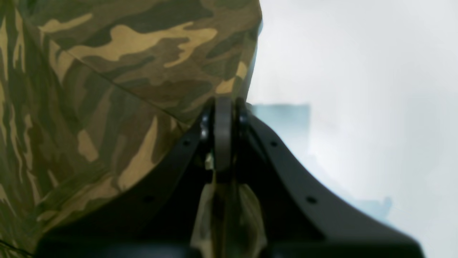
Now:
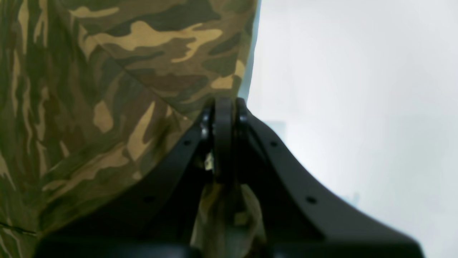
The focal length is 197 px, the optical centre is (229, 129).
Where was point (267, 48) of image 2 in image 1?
[264, 62]
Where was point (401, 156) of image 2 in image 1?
[438, 186]
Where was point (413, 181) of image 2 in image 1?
[453, 215]
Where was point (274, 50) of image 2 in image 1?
[274, 64]
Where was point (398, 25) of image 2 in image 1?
[434, 22]
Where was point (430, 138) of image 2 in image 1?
out of view
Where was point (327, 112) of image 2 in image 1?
[342, 135]
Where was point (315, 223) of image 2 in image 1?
on the gripper
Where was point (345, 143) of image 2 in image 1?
[366, 172]
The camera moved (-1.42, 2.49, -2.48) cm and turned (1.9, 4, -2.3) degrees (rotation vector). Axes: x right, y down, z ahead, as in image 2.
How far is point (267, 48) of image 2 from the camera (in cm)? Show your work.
Same point in image 1: (264, 62)
Lens distortion: small
Without the rotation = (264, 62) rotated by (-1.9, -4, 2.3) degrees = (252, 71)
Disparity in y = 71 − 48 = 23 px
Pixels from centre = 71 − 129 = -58 px
Depth = (focal length × move down − pixels from centre × move ahead) ÷ disparity = (197 × 2.49 − (-58) × (-2.48)) ÷ 23 = (490.53 − 143.84) ÷ 23 = 346.69 ÷ 23 = 15.1 cm
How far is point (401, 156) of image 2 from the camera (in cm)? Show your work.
Same point in image 1: (438, 186)
Lens distortion: small
Without the rotation = (438, 186) rotated by (-1.9, -4, 2.3) degrees = (410, 197)
Disparity in y = 197 − 156 = 41 px
Pixels from centre = 197 − 129 = 68 px
Depth = (focal length × move down − pixels from centre × move ahead) ÷ disparity = (197 × 2.49 − 68 × (-2.48)) ÷ 41 = (490.53 − (-168.64)) ÷ 41 = 659.17 ÷ 41 = 16.1 cm
